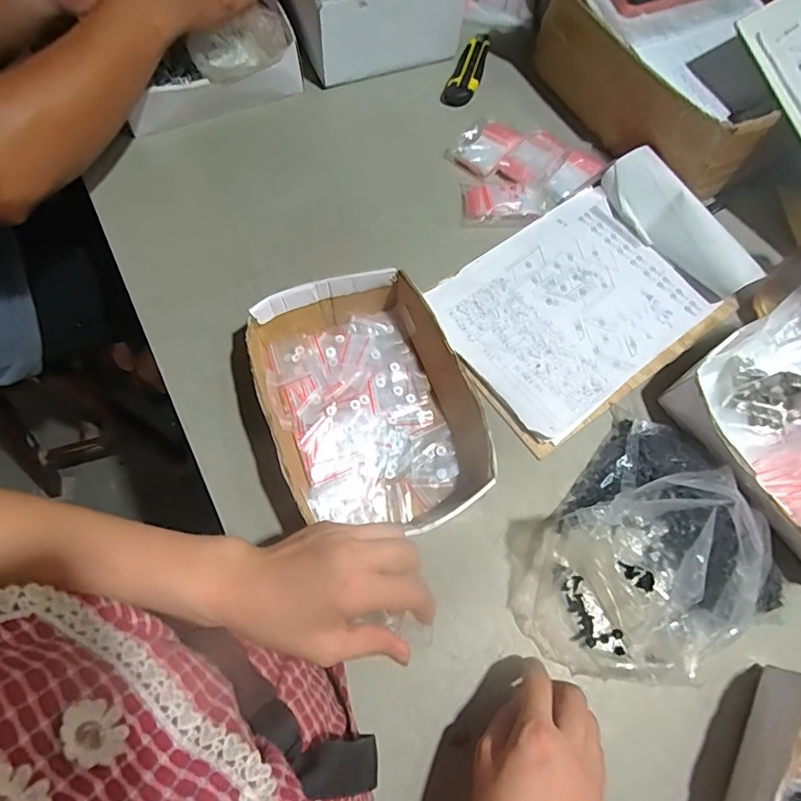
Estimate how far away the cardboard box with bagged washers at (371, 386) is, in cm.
48.6
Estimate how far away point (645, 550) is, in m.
0.350
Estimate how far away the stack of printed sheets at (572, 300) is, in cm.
56.5
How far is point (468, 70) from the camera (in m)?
0.699
